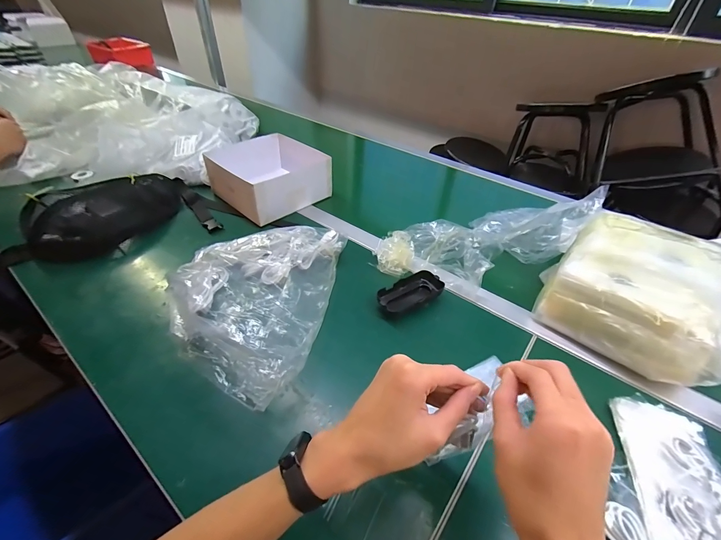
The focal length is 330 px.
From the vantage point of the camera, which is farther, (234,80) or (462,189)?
(462,189)

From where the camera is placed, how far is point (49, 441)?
3.493 ft

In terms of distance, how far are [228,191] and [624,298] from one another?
2.289 feet

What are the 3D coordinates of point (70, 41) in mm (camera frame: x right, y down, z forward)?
(-1539, -1212, 1753)

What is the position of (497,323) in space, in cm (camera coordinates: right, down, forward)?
(22.3, 8.7, 53.7)

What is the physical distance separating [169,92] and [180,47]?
138.3 cm

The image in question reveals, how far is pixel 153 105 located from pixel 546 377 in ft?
3.954

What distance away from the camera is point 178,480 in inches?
13.39

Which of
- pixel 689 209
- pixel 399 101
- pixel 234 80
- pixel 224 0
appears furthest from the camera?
pixel 399 101

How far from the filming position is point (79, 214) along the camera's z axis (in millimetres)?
593

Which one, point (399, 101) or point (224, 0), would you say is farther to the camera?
point (399, 101)

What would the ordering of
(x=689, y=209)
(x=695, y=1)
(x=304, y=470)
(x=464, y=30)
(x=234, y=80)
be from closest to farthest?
1. (x=304, y=470)
2. (x=695, y=1)
3. (x=689, y=209)
4. (x=234, y=80)
5. (x=464, y=30)

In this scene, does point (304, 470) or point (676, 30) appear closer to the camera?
point (304, 470)

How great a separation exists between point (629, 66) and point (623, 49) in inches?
3.15

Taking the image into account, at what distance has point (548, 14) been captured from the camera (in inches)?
54.60

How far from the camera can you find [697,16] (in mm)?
1085

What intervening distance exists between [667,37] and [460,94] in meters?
1.085

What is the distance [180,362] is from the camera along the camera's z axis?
0.455 metres

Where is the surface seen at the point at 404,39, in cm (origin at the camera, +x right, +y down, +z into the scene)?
(26.1, -138.2, 197.3)

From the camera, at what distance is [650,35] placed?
45.88 inches

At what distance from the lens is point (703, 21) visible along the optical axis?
1.134 meters

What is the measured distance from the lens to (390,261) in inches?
22.89

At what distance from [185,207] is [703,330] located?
33.66 inches
